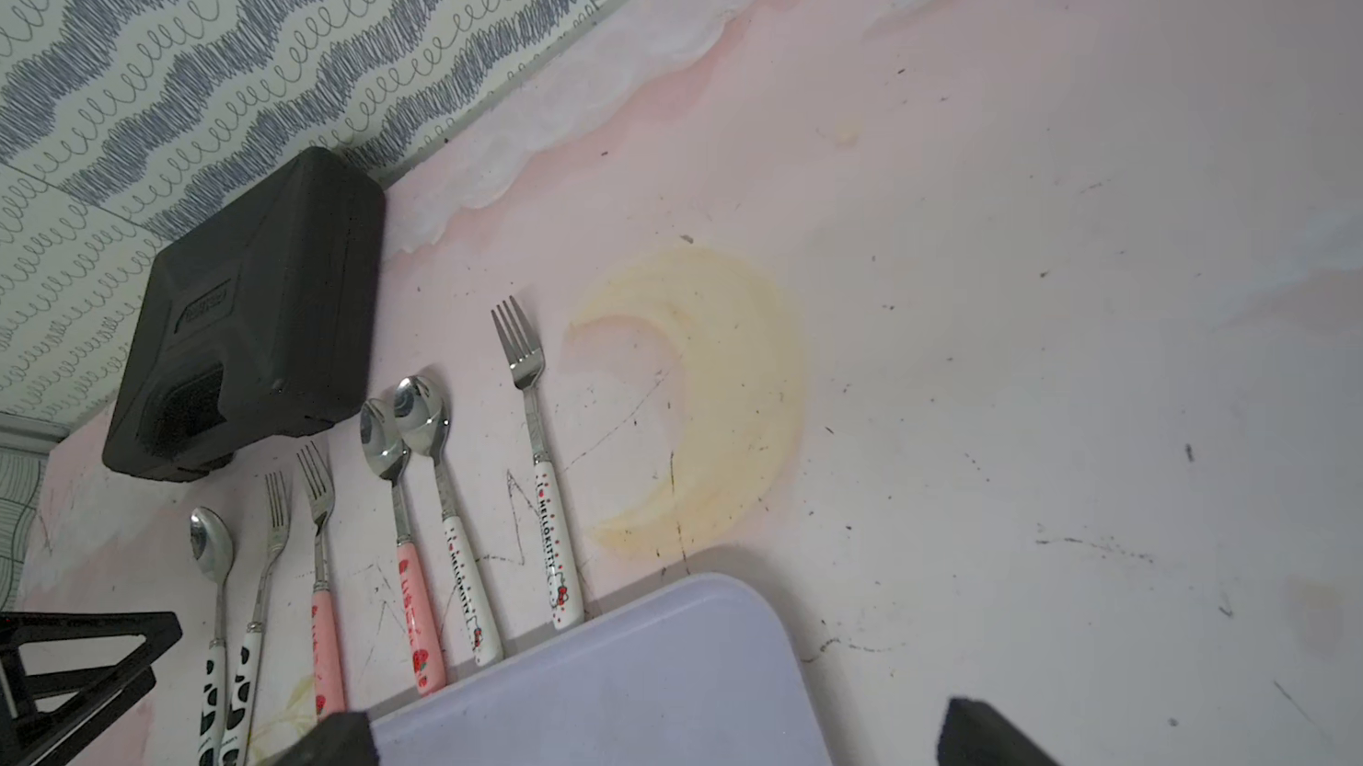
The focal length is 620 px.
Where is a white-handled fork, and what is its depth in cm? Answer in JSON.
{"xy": [514, 327], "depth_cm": 37.9}
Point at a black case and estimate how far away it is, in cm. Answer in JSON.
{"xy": [249, 347], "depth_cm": 40.1}
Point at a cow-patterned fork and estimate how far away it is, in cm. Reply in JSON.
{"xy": [231, 764], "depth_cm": 39.1}
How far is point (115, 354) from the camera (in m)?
0.622
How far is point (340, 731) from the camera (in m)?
0.088
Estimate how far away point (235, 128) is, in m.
0.468
